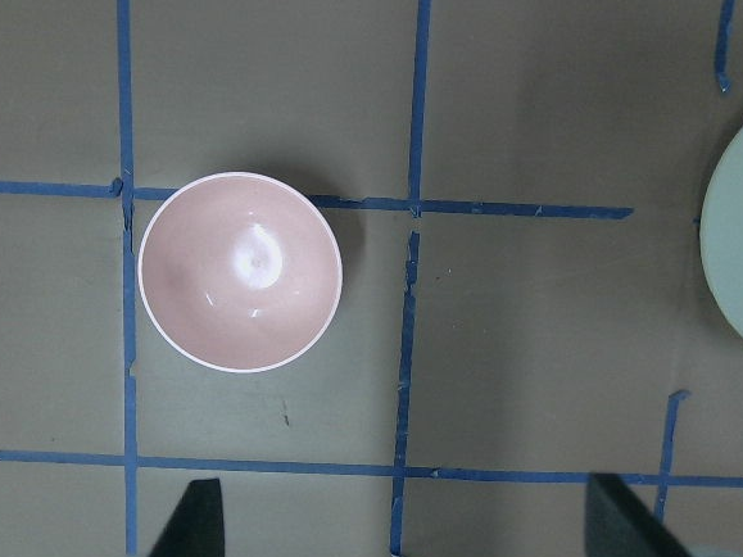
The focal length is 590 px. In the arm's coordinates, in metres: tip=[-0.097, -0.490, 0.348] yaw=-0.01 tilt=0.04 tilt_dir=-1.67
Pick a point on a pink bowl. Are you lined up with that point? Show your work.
Pink bowl: pixel (240, 261)
Spot straight below the gripper: (369, 285)
Gap right in the image ≈ -0.108 m
Gap up in the image ≈ 0.025 m
Image right, in the arm's axes = (cos(yaw), sin(yaw)) = (cos(-0.01), sin(-0.01)) = (1.000, -0.010)
Image up, in the arm's axes = (-sin(yaw), cos(yaw)) = (0.010, 1.000)
Move = gap right * image right + gap up * image up = -0.108 * (1.000, -0.010) + 0.025 * (0.010, 1.000) = (-0.108, 0.026) m
Goal = tip + move = (-0.097, -0.490) + (-0.108, 0.026) = (-0.205, -0.464) m
Length of the move = sqrt((-0.108)^2 + 0.026^2) = 0.111 m
Lined up (within 0.02 m)? 0.111 >= 0.02, so no
